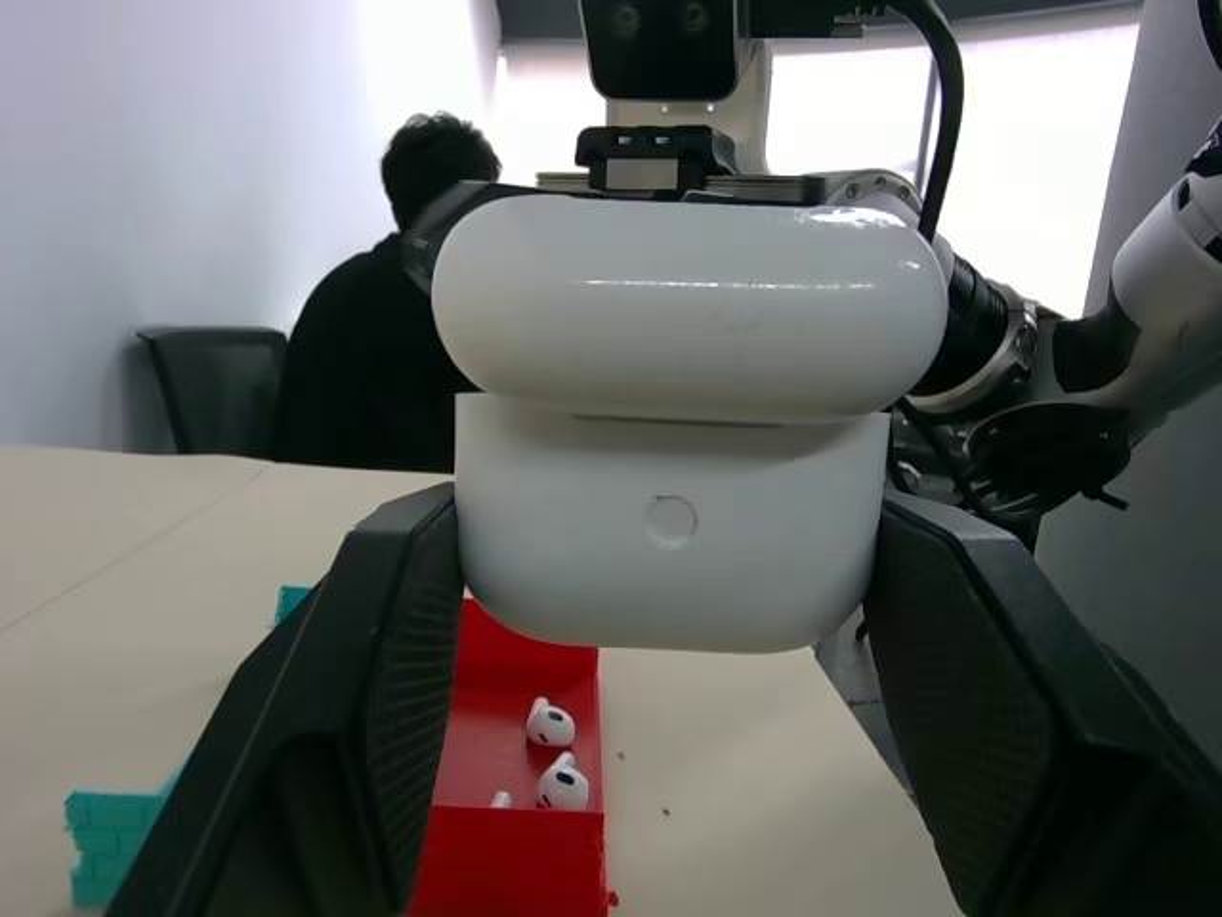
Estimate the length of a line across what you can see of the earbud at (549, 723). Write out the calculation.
Real span ≈ 1.8 cm
Endpoints: (530, 717), (575, 732)
Span in pixels = √((575 − 530)² + (732 − 717)²) = 47 px
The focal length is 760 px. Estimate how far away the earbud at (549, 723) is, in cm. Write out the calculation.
Depth = focal length × real span ÷ span in pixels = 760 × 1.8 ÷ 47 = 29.1 cm
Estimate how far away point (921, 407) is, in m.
0.34
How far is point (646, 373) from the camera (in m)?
0.07
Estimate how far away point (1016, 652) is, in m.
0.06
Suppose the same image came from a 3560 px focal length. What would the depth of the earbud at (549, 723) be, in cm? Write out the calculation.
Depth = focal length × real span ÷ span in pixels = 3560 × 1.8 ÷ 47 = 136.3 cm
